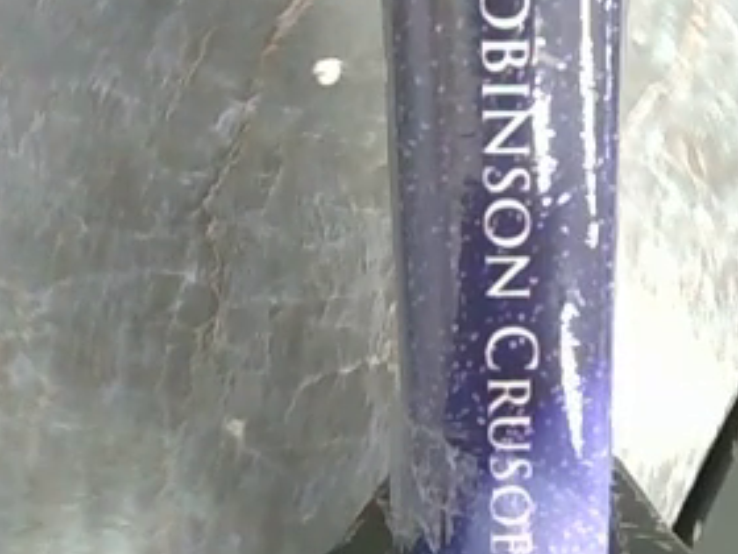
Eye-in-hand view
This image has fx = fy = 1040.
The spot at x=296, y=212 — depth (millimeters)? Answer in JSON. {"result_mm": 282}
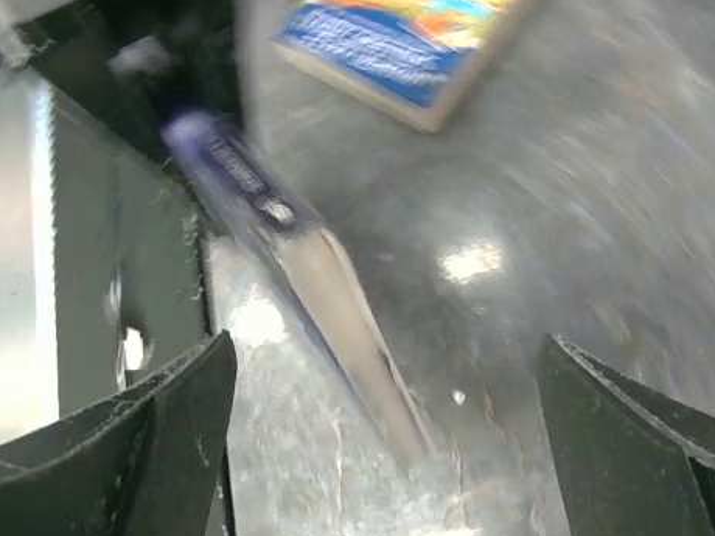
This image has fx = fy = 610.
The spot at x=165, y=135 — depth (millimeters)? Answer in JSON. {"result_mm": 208}
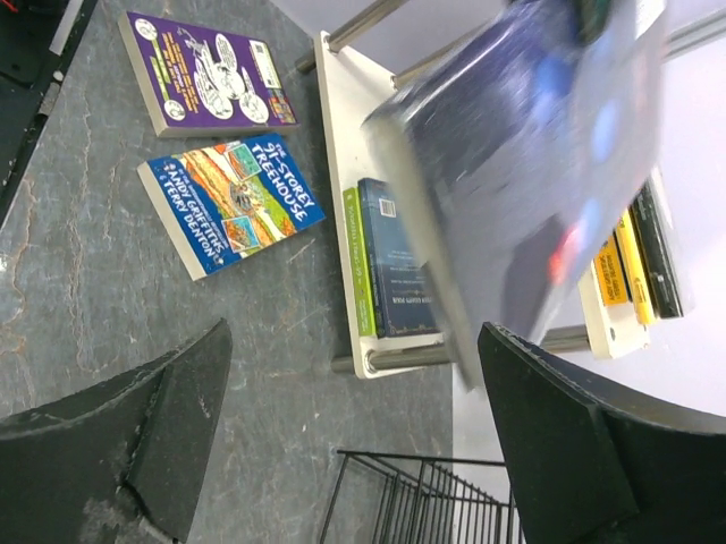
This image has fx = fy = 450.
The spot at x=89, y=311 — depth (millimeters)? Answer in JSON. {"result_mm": 398}
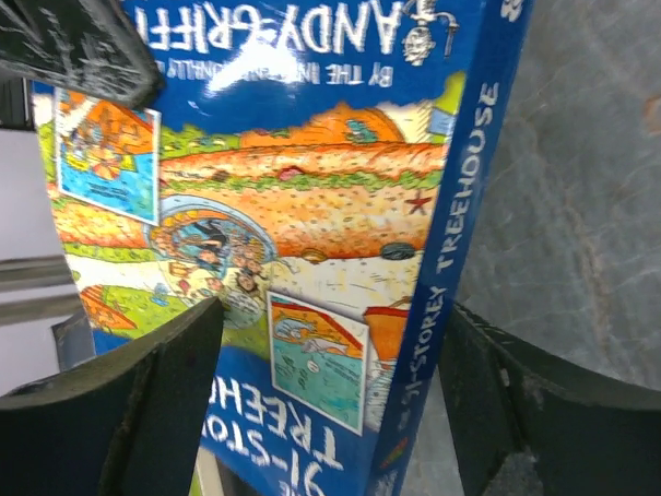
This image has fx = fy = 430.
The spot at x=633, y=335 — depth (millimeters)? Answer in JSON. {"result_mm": 169}
